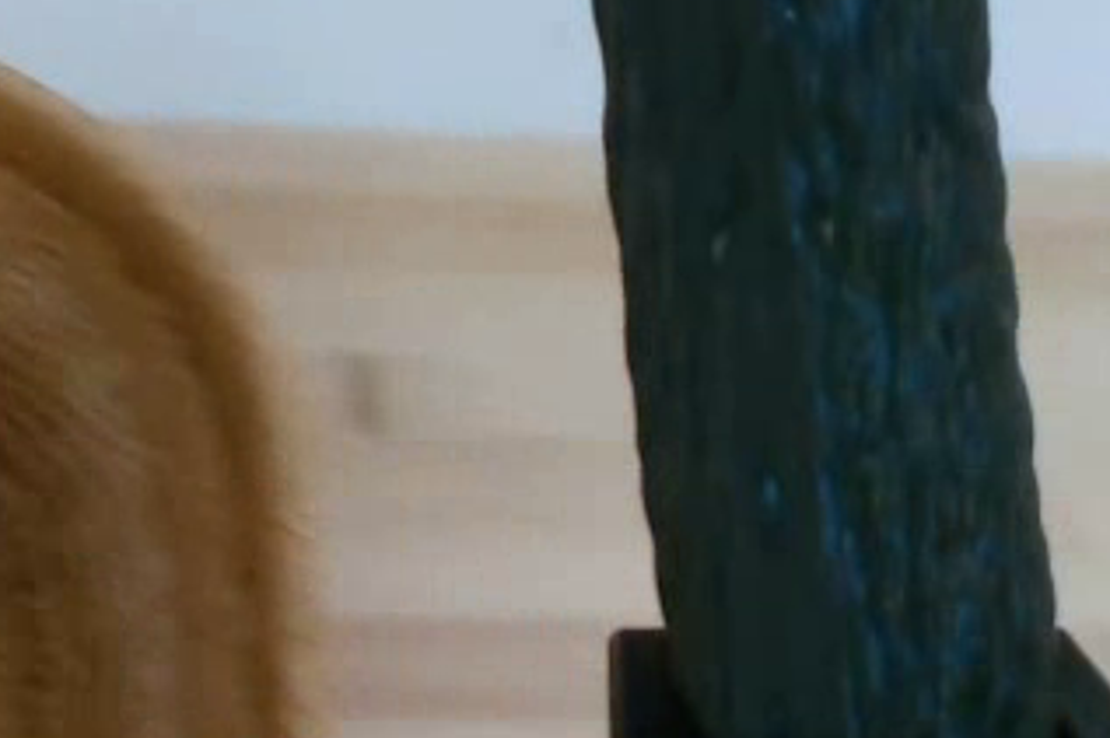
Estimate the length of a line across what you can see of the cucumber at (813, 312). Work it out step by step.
True size ~ 2.8 cm
Edge pixels: (628, 340), (1012, 284)
Size in the image = sqrt((1012 - 628)**2 + (340 - 284)**2) = 388 px
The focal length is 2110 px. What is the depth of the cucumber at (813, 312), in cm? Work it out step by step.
Distance from the camera = focal length * true size / size in the image = 2110 * 2.8 / 388 = 15.2 cm
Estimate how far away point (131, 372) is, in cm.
45.4
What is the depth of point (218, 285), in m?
0.424
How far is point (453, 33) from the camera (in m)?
0.558
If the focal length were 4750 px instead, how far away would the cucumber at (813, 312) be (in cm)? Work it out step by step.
Distance from the camera = focal length * true size / size in the image = 4750 * 2.8 / 388 = 34.3 cm
